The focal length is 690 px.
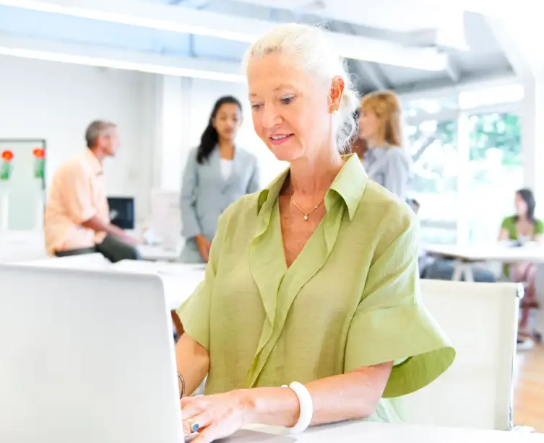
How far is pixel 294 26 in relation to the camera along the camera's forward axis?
4.30 feet

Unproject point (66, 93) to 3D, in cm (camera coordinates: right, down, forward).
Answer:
(-230, -143, 778)

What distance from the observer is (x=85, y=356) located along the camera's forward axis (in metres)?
0.76

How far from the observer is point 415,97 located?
29.9ft

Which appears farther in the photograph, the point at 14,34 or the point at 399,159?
the point at 14,34

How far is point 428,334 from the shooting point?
1.15m

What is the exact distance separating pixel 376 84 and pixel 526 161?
2.95m

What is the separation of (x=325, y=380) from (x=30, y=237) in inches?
235

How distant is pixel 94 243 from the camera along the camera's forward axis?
175 inches

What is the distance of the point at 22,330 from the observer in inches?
30.6

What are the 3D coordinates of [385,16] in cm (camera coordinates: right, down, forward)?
(116, -209, 706)

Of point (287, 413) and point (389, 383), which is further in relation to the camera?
point (389, 383)

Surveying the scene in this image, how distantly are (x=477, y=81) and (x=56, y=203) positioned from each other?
5.60 metres

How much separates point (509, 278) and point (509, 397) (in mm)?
4776

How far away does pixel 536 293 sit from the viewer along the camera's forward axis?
587 centimetres

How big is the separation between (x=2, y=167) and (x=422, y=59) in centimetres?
448

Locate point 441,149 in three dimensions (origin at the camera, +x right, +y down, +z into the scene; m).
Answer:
(2.17, -0.92, 8.88)

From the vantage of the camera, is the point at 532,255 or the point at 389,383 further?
the point at 532,255

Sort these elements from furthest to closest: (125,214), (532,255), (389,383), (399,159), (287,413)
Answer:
(125,214) > (532,255) > (399,159) > (389,383) > (287,413)

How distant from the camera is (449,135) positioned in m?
8.75

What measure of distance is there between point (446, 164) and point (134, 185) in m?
3.97

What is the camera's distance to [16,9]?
25.1ft

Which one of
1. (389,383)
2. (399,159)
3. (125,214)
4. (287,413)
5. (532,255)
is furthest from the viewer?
(125,214)
